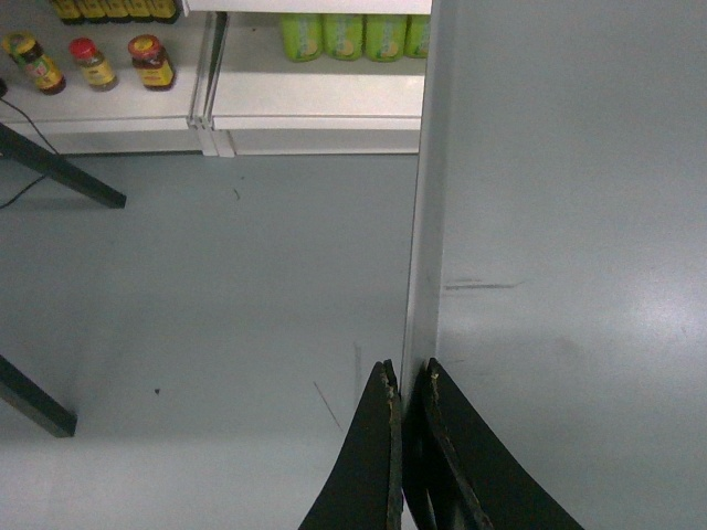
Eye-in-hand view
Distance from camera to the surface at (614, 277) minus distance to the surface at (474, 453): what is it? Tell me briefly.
By about 3.9 centimeters.
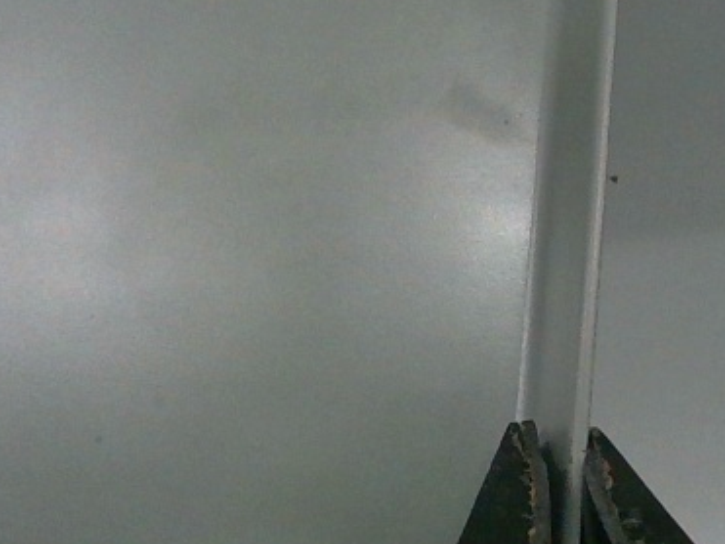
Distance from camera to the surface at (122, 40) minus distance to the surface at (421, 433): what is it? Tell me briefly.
By about 3.1 centimeters.
